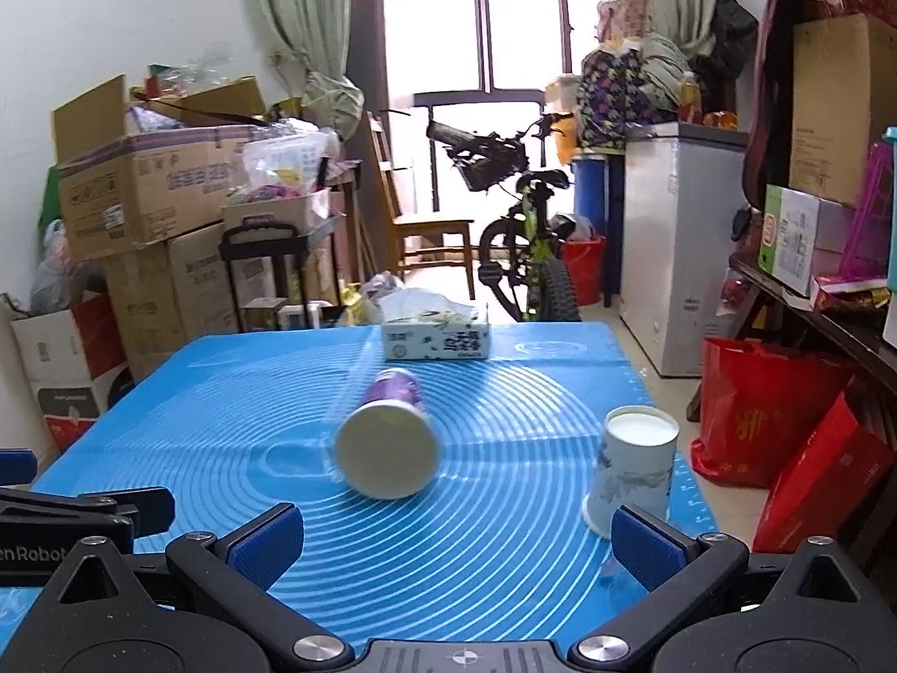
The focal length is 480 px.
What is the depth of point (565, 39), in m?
2.44
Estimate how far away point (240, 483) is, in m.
0.40
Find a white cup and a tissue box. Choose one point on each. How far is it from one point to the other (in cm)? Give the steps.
White cup: at (640, 437), depth: about 30.0 cm
Tissue box: at (417, 338), depth: about 59.9 cm
Gap across the image: about 20.1 cm
Depth gap = 59.9 - 30.0 = 29.9 cm
Total distance = sqrt(gap across the image^2 + depth gap^2) = sqrt(20.1^2 + 29.9^2) = 36.0 cm
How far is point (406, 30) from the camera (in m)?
2.24
